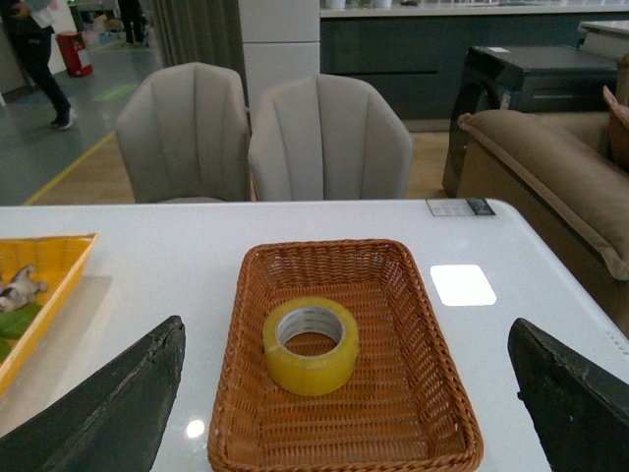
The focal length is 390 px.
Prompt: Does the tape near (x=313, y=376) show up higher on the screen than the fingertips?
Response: No.

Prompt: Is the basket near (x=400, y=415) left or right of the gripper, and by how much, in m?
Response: Around 0.085 metres right.

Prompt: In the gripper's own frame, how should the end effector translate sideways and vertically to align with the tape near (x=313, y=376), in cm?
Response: It's 1.0 centimetres left and 26.5 centimetres down.

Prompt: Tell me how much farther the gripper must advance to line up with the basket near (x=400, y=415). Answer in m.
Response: Around 0.197 metres forward.

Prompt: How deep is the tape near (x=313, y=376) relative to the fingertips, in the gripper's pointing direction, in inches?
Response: 8.4 inches.

